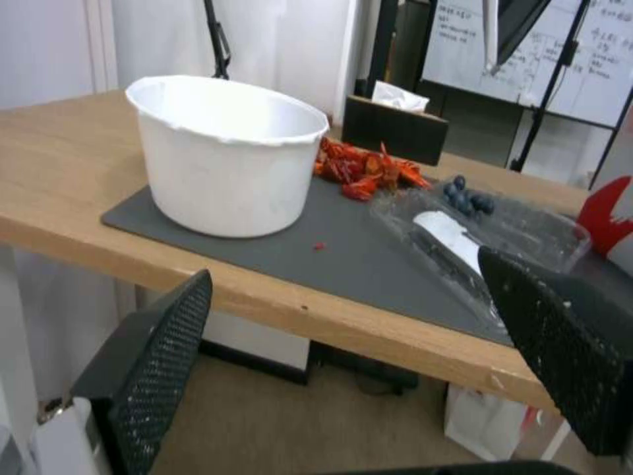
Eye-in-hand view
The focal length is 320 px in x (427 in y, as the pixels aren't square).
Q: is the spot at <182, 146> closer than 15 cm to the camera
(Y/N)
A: N
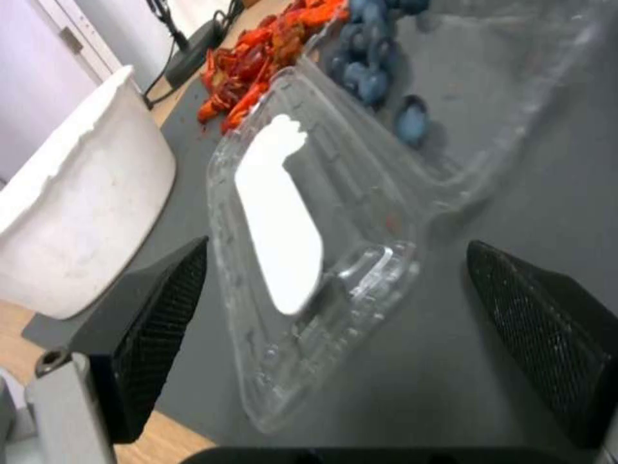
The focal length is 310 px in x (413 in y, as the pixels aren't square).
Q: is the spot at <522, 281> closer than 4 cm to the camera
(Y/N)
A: N
